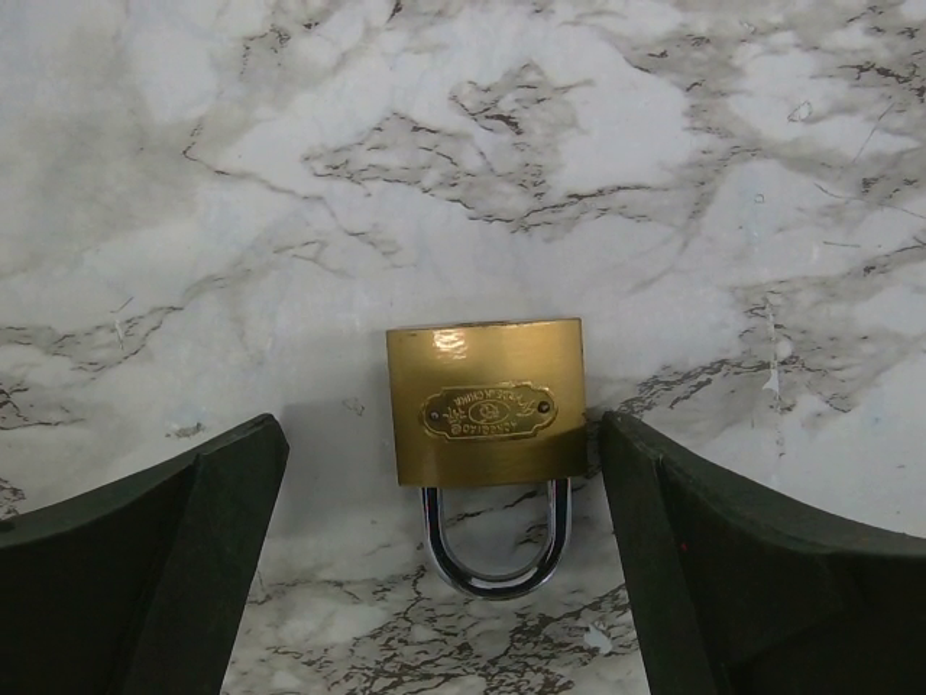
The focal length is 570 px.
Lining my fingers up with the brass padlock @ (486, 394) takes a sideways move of 1.2 centimeters to the right.
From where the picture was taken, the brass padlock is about 13.5 centimeters away.
